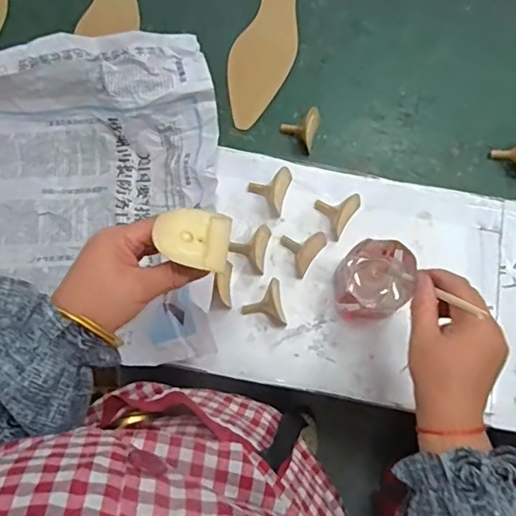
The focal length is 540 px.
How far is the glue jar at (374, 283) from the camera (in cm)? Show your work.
Endpoints: (333, 279), (415, 279)
Physical size ≈ 8.2 cm
Apparent size = 415 - 333 = 82 px
Distance from the camera = focal length * physical size / apparent size = 540 * 8.2 / 82 = 54.0 cm
